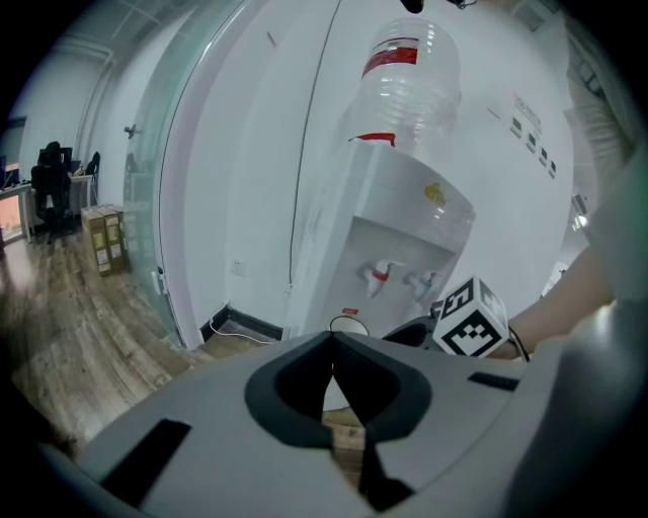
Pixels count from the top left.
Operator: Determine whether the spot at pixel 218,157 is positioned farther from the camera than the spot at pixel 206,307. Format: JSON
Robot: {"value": false}
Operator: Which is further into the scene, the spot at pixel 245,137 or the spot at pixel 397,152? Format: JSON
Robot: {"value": "spot at pixel 245,137"}
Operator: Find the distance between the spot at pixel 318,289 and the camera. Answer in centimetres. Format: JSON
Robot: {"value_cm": 23.9}
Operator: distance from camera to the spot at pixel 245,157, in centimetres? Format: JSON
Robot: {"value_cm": 49.1}
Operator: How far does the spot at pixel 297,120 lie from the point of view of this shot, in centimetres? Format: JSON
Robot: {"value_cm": 43.2}
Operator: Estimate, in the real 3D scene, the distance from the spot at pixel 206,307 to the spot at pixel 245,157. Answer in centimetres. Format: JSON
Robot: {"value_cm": 68.9}
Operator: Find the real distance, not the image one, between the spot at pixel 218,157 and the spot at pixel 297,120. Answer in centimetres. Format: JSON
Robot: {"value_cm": 31.2}
